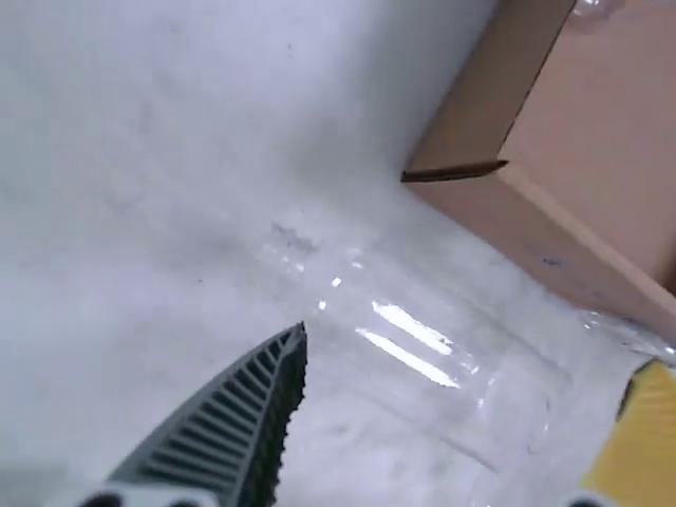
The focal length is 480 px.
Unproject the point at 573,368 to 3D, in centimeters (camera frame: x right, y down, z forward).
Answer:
(9.8, 4.7, 20.2)

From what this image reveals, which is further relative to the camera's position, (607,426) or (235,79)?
(607,426)

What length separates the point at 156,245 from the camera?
144 mm

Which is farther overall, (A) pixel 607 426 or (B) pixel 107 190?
(A) pixel 607 426

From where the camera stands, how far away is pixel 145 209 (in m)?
0.143

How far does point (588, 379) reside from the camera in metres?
0.205

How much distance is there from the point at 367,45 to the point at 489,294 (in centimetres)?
10.1

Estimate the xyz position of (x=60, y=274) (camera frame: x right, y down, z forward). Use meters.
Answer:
(-0.080, 0.005, 0.137)

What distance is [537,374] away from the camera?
196mm

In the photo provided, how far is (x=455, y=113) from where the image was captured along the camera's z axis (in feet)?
0.513

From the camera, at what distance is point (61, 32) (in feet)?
0.434

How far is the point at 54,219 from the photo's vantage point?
0.135m

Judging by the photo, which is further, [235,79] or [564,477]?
[564,477]

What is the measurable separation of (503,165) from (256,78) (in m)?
0.081

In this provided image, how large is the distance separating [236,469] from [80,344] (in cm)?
8.1

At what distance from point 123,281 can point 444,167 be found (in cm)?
10.1

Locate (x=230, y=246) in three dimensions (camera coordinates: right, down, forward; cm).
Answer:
(-3.5, -0.3, 15.2)

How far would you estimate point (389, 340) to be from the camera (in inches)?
6.78

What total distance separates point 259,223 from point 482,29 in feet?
0.356

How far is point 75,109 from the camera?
0.442 ft

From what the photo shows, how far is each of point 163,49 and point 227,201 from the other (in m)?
0.047
